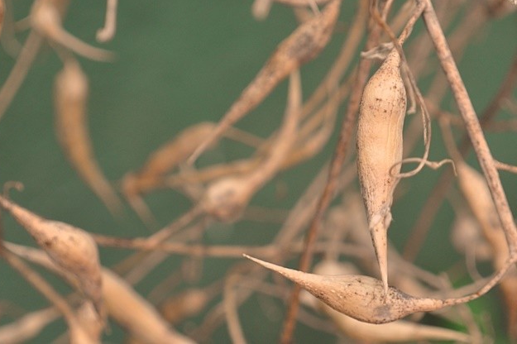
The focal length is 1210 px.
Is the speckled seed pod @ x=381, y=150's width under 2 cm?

Yep.

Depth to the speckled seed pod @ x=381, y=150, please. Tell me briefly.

Somewhere near 21.6 cm.

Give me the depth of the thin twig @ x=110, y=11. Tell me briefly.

Close to 23.4 cm.

